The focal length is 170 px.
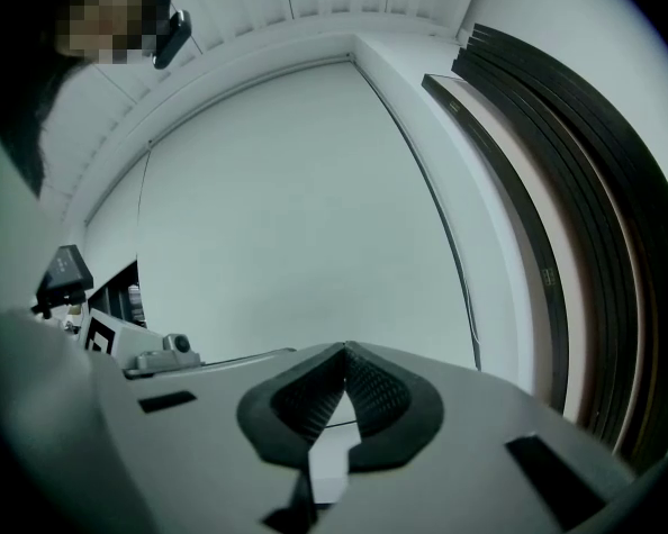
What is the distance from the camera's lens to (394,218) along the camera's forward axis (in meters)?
0.679

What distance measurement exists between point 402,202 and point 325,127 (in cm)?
56.0

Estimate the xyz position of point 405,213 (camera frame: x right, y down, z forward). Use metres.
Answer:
(0.310, -0.235, 0.682)

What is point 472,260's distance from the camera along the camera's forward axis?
59.1 centimetres

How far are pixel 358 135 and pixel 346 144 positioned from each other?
0.089 metres

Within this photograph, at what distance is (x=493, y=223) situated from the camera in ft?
1.446

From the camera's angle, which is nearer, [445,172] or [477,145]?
[477,145]

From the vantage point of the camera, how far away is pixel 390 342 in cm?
62.7

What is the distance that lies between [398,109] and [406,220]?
654mm

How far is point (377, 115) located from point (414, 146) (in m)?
0.292

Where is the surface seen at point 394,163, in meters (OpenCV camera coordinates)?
(0.285, -0.497, 0.706)

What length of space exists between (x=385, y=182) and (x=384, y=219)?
0.613 ft

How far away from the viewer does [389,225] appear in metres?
0.673

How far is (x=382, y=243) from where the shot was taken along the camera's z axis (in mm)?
665

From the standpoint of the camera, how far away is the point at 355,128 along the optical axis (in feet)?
2.378

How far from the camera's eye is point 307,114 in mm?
737

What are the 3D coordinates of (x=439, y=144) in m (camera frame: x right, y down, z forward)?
(0.438, -0.517, 0.542)

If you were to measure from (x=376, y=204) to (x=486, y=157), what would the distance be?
1.557 ft

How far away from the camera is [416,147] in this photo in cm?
69.6

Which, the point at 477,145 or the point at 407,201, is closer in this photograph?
the point at 477,145

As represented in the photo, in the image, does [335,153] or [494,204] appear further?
[335,153]
